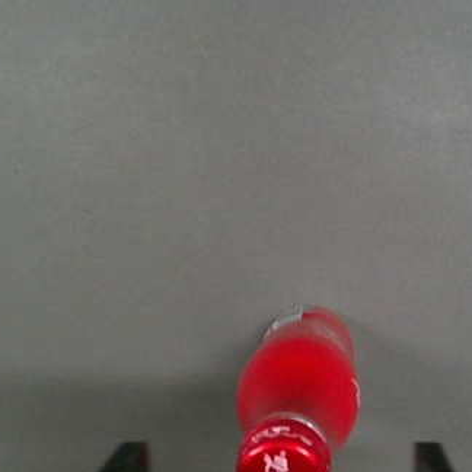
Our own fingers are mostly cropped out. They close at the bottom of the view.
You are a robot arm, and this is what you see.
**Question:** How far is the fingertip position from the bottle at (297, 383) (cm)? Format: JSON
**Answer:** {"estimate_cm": 6.6}

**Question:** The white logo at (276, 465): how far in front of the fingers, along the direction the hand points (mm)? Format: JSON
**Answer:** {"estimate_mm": 17}

